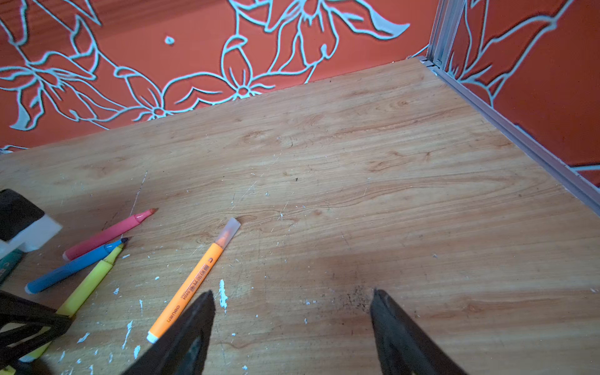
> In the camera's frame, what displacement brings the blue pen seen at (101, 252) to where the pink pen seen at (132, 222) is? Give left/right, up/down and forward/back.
22 millimetres to the right, then 33 millimetres up, then 26 millimetres forward
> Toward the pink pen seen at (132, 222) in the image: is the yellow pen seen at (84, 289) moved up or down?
Up
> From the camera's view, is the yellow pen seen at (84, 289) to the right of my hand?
No
